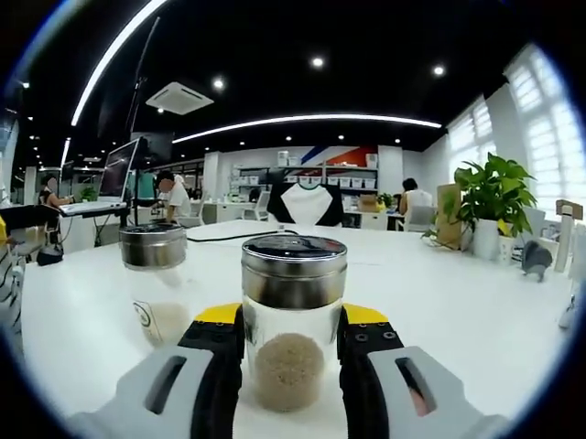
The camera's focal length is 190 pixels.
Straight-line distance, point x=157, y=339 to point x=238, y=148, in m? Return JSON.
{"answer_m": 6.2}
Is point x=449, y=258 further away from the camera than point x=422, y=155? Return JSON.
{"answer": false}
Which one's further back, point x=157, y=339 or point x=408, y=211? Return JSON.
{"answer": "point x=408, y=211"}
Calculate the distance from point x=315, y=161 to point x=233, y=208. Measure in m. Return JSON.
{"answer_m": 2.8}
